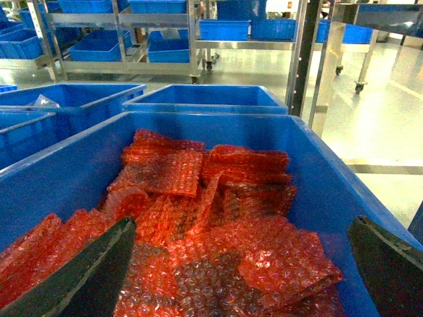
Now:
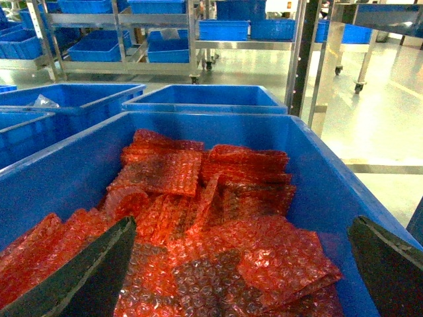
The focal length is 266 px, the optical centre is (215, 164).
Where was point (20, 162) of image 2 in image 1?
[21, 163]
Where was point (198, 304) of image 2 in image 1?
[199, 305]
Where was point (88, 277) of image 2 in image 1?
on the gripper
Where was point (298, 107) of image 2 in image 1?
[299, 107]
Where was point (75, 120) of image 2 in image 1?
[76, 120]
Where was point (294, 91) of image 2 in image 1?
[295, 91]
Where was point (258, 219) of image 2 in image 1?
[259, 220]
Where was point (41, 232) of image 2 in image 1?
[42, 232]
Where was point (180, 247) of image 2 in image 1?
[181, 248]
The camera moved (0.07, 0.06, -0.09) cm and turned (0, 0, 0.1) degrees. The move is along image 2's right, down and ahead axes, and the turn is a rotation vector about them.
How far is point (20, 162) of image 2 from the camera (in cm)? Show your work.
In image 1: (21, 163)
Lens distortion: small
With the camera's turn undone = (21, 163) rotated by (0, 0, -0.1) degrees = (21, 163)
Shift in x = 21 - 20 = 1 px, too small to triangulate
Estimated depth ~ 28.0 cm
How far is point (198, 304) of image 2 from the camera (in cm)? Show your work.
In image 1: (199, 305)
Lens distortion: small
With the camera's turn undone = (199, 305) rotated by (0, 0, -0.1) degrees = (199, 305)
Shift in x = 199 - 198 = 1 px, too small to triangulate
Estimated depth ~ 21.1 cm
